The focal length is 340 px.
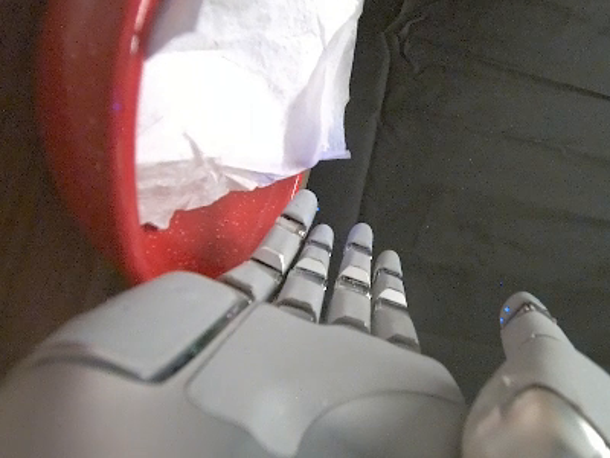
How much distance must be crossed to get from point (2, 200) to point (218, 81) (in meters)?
0.082

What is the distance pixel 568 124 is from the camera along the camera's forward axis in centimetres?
45.1

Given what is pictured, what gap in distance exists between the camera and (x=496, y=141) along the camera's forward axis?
1.535ft

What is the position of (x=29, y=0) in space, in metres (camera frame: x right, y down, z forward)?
(-0.076, -0.060, 0.121)

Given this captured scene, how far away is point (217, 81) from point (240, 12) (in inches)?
1.11

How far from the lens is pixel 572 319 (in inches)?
16.94

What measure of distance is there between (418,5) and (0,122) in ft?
1.789

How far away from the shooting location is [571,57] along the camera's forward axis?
1.499ft

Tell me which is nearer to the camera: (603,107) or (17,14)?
(17,14)

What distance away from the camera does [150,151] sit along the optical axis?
0.132 metres

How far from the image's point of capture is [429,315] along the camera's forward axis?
0.469 m

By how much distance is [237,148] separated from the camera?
0.166m

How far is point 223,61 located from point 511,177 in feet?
1.484

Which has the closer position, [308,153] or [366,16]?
[308,153]

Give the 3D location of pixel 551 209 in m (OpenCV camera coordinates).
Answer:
(0.369, -0.028, 0.447)

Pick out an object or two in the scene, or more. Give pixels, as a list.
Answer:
- red bowl (90, 145)

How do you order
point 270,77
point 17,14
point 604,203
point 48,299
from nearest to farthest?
point 17,14 → point 48,299 → point 270,77 → point 604,203

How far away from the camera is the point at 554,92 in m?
0.458
